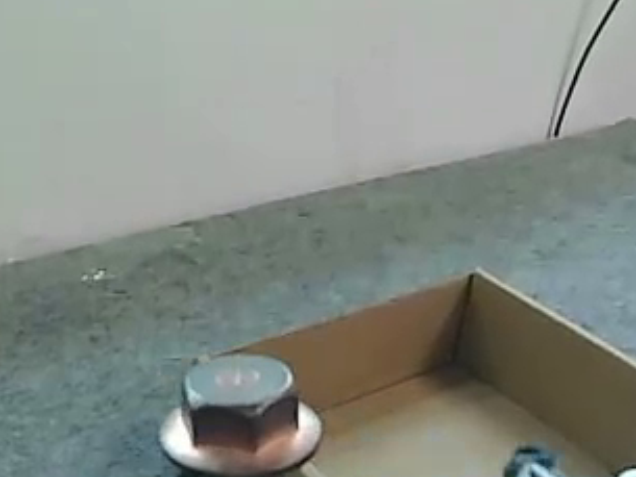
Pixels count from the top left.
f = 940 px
(1) I'm trying to figure out if the spot at (368, 59) or the bolt located at (242, 425) is closer to the camera. Which?
Solution: The bolt located at (242, 425)
(2) I'm trying to figure out if the spot at (255, 296) or the spot at (474, 178) is closer to the camera. Which?
Solution: The spot at (255, 296)
(3) I'm trying to figure out if the spot at (428, 386) or the spot at (134, 136) is closer to the camera. Which?
Solution: The spot at (428, 386)
(4) I'm trying to figure out if the spot at (26, 173) or the spot at (349, 473) is closer to the camera. Which?
Solution: The spot at (349, 473)
(5) Checking: how far is the spot at (474, 178) from the bolt located at (242, 425)?
Solution: 578 mm
